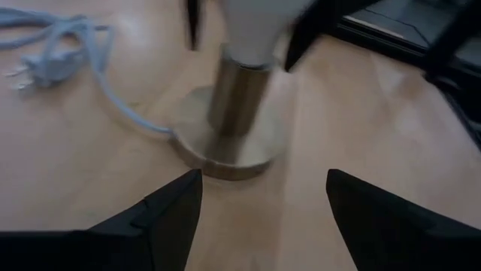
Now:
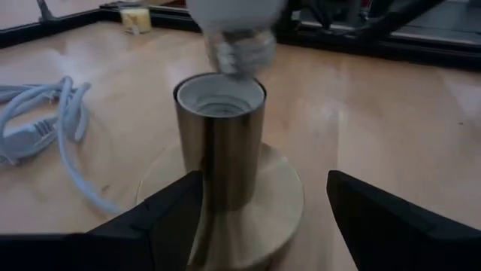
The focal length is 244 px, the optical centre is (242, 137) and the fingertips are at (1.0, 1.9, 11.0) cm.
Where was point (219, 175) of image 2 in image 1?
[232, 111]
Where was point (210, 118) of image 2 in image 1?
[243, 70]
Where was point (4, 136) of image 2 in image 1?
[49, 59]
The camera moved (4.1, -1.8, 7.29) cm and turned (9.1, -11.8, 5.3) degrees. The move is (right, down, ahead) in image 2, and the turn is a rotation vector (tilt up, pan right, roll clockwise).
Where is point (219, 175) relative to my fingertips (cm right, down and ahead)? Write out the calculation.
Match in image 1: (232, 111)
Lens distortion: small
Without the rotation = (232, 111) rotated by (-9.1, 11.8, -5.3) degrees = (282, 149)
Disparity in x = 282 - 219 = 63 px
Pixels from centre = 282 - 242 = 40 px
Depth = (focal length · move right - pixels from centre · move ahead) / disparity = (244 · 4.1 - 40 · 7.29) / 63 = (1000.4 - 291.6) / 63 = 708.8 / 63 = 11.3 cm
Right of the camera = (x - centre x) · depth / focal length = (219 - 242) · 11.3 / 244 = -1.1 cm
Down from the camera = (y - centre y) · depth / focal length = (175 - 137) · 11.3 / 244 = 1.8 cm
Offset = (right, down, depth) - fingertips = (-1.1, 1.8, 11.3) - (1.0, 1.9, 11.0) = (-2.1, -0.1, 0.3) cm
Between the fingers? maybe
